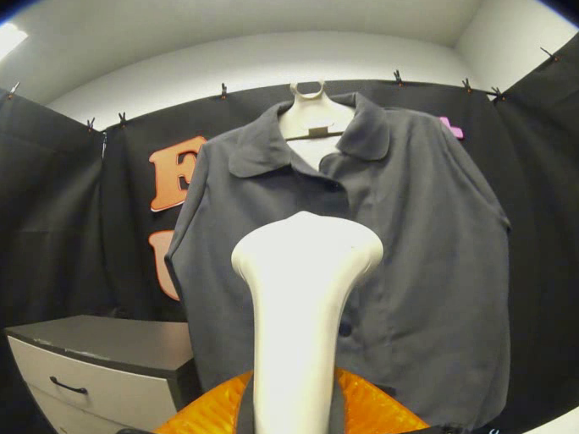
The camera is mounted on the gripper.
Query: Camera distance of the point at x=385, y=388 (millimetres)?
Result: 264 mm
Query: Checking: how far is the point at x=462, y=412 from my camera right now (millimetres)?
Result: 229 mm
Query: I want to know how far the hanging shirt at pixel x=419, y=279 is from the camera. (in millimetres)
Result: 309 mm
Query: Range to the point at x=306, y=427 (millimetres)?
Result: 74 mm
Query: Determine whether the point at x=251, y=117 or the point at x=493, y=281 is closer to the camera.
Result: the point at x=493, y=281
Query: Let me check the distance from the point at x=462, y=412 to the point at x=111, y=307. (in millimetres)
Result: 1358 mm
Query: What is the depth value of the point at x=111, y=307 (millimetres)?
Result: 1032 mm
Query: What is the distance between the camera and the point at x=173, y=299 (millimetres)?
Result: 1043 mm
